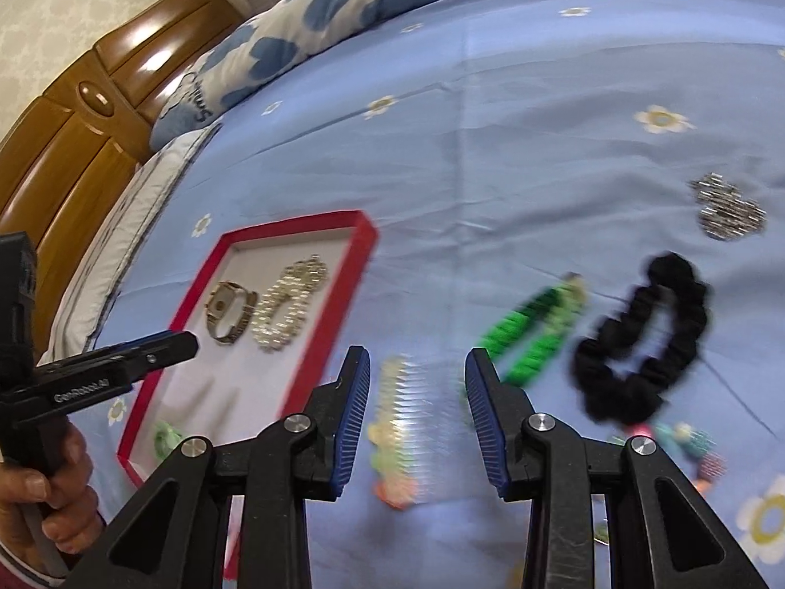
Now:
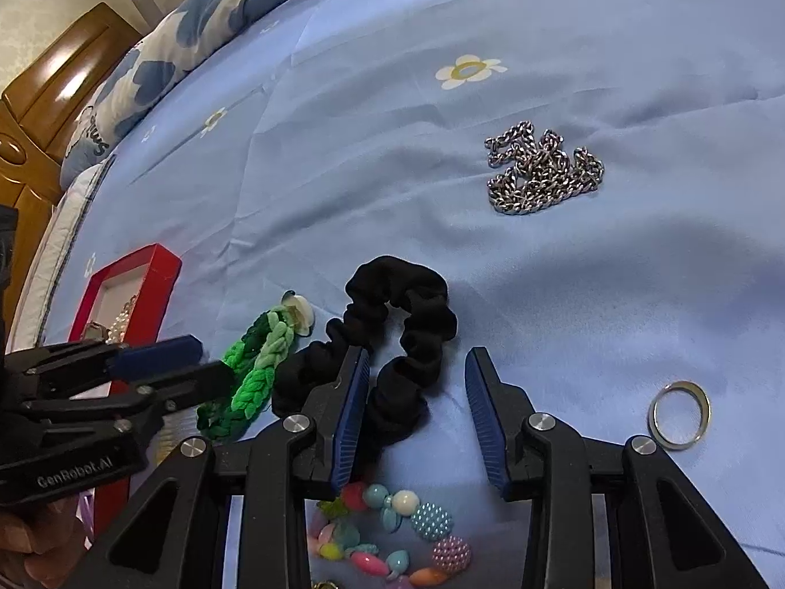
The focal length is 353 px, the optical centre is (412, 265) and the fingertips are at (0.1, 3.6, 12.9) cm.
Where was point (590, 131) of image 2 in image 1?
[755, 188]
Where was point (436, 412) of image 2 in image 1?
[694, 372]
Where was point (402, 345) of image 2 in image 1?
[669, 322]
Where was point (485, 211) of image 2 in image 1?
[700, 234]
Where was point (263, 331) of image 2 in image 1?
[547, 306]
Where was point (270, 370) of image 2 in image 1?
[561, 340]
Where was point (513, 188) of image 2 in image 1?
[715, 221]
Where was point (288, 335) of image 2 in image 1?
[572, 311]
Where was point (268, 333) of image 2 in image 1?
[553, 307]
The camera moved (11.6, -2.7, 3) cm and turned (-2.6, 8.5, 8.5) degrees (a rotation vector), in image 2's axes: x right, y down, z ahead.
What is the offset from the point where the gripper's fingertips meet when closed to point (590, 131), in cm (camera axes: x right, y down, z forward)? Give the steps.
In image 1: (755, 188)
Lens distortion: too large to triangulate
Depth by eye ≈ 15.6 cm
Right of the camera ≈ 9.2 cm
Down from the camera ≈ -6.9 cm
From the fingertips = (right, down, depth) - fingertips = (9.2, -6.9, 15.6) - (0.1, 3.6, 12.9) = (9.1, -10.5, 2.7) cm
Between the fingers? no
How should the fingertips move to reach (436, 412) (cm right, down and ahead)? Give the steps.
In image 1: (694, 372)
Lens distortion: too large to triangulate
Depth by eye ≈ 12.0 cm
Right of the camera ≈ 0.9 cm
Down from the camera ≈ 5.3 cm
From the fingertips = (right, down, depth) - fingertips = (0.9, 5.3, 12.0) - (0.1, 3.6, 12.9) = (0.8, 1.7, -0.9) cm
Between the fingers? maybe
